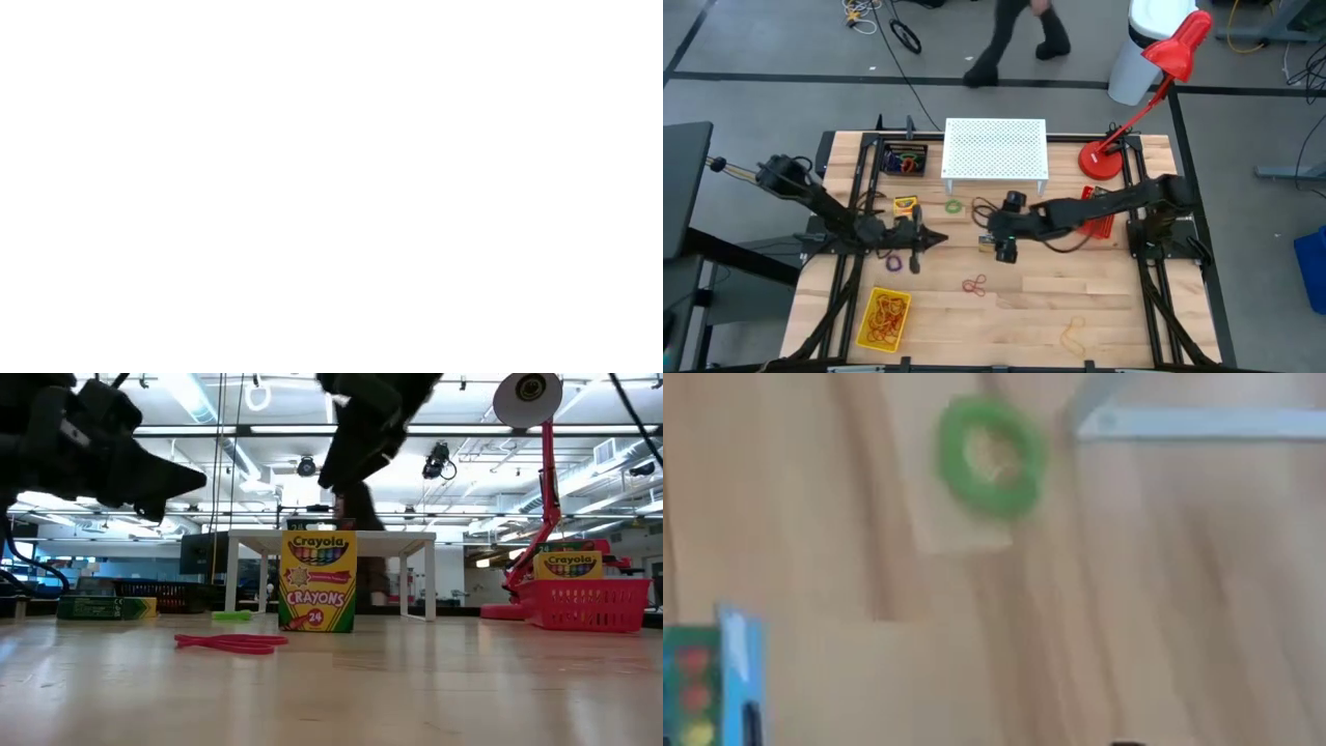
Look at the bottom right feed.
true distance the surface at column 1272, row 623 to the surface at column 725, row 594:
23.5 cm
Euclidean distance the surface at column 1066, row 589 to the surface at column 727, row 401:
15.4 cm
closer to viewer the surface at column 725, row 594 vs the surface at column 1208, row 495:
the surface at column 725, row 594
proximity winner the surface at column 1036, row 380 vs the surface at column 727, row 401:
the surface at column 727, row 401
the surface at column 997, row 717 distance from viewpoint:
27.9 cm
